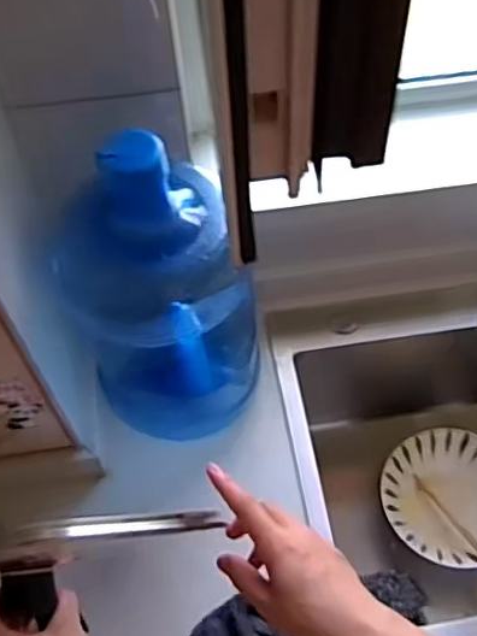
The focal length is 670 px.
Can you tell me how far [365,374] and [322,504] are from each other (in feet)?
1.204

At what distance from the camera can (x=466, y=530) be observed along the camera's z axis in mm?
899

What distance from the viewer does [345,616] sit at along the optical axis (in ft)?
1.416

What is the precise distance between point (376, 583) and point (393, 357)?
0.364 m

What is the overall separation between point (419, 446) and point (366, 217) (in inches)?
13.99

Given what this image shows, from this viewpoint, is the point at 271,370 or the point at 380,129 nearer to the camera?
the point at 380,129

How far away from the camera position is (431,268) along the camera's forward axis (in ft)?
3.381

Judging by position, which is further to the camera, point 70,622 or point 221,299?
point 221,299

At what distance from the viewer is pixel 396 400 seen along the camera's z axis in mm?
1077

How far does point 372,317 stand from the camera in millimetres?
1103

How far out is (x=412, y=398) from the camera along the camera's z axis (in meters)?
1.070

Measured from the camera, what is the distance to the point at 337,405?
109.6 centimetres

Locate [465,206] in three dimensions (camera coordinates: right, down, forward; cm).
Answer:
(32.5, -15.7, 95.9)

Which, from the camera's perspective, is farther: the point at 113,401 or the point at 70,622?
the point at 113,401

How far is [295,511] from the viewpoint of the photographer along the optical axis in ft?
2.492

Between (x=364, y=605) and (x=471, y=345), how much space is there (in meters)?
0.645

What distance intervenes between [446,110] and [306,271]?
1.866 ft

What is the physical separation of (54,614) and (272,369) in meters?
0.409

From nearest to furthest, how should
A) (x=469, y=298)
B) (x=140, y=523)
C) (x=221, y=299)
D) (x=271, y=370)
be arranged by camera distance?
(x=140, y=523) → (x=221, y=299) → (x=271, y=370) → (x=469, y=298)

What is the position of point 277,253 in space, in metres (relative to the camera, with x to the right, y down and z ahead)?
(0.065, -0.102, 1.097)

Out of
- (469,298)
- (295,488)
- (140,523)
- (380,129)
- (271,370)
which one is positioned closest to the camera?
(380,129)

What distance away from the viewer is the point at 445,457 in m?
0.966

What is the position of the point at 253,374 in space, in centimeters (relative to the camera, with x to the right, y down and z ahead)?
(1.9, 6.8, 80.3)
